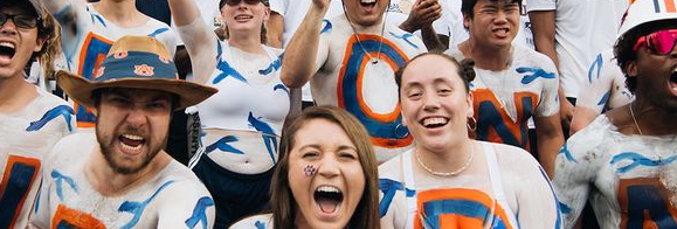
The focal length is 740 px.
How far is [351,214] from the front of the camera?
8.40ft

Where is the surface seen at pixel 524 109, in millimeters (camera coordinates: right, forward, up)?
(952, 3770, 28)

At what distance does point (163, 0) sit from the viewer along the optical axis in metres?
5.35

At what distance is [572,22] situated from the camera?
191 inches

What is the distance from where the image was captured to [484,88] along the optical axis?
3771 mm

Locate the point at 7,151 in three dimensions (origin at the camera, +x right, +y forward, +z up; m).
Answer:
(-1.48, 3.38, -0.16)

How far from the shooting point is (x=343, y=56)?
12.5ft

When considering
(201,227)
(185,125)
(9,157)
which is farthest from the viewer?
(185,125)

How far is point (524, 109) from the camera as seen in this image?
377cm

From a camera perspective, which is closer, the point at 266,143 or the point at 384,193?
the point at 384,193

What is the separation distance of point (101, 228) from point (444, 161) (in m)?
1.35

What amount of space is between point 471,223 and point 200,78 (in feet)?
5.97

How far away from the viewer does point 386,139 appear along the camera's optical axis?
3.63m

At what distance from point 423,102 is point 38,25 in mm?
1986

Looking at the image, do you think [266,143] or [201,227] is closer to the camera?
[201,227]

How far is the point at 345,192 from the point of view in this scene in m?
2.55

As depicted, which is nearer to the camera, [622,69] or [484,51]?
[622,69]

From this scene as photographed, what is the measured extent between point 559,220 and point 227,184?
1646 mm

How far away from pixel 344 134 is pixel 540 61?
1.70 metres

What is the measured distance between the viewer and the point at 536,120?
12.7 ft

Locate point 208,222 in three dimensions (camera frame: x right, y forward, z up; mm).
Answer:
(-491, 2854, -409)

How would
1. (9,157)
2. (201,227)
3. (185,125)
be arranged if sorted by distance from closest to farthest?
1. (201,227)
2. (9,157)
3. (185,125)

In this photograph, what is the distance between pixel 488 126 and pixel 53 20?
90.5 inches
